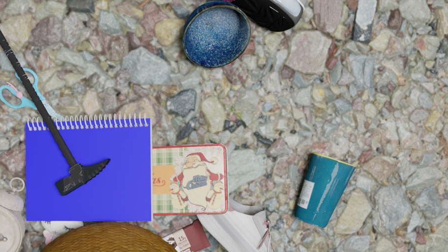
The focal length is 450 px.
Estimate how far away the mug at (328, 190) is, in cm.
81.5
